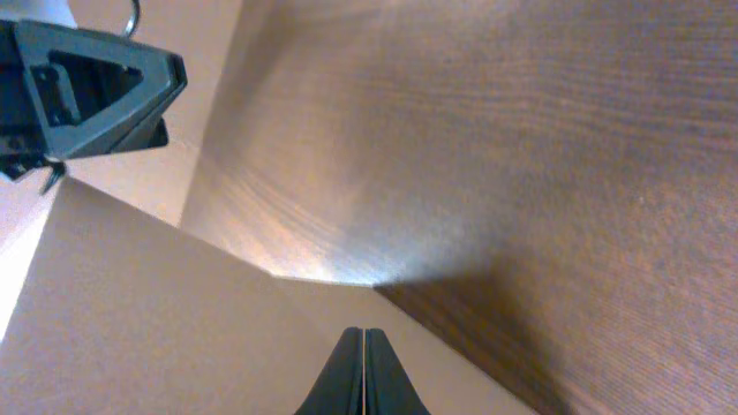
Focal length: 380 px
Query: How much farther than the point at x=91, y=62 is the point at x=253, y=244 from the camera?
Result: 34.8 centimetres
Query: I need the actual distance from the point at x=419, y=133 to the point at x=160, y=81, not the on-screen one.
Result: 20.6 centimetres
Query: Using depth, how far is the point at x=424, y=221 from the point at x=253, y=244?
Result: 33.1 centimetres
Query: closer to camera: the point at x=419, y=133 or the point at x=160, y=81?
Result: the point at x=160, y=81
Query: Distance from the point at x=91, y=62 to the point at x=429, y=34?
Result: 26.1 centimetres
